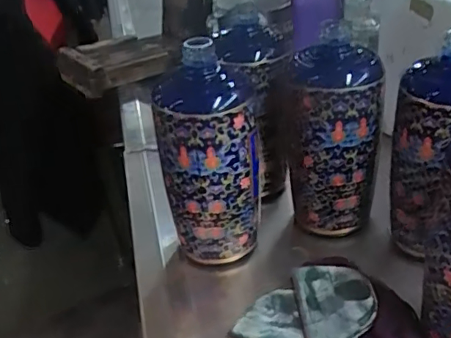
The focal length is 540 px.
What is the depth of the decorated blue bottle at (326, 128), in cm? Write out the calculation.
Edge pixels: (340, 22), (322, 236)
Real span ~ 19.7 cm
Apparent span = sqrt((340 - 322)**2 + (236 - 22)**2) = 215 px
Distance = focal length * real span / apparent span = 540 * 19.7 / 215 = 49.5 cm
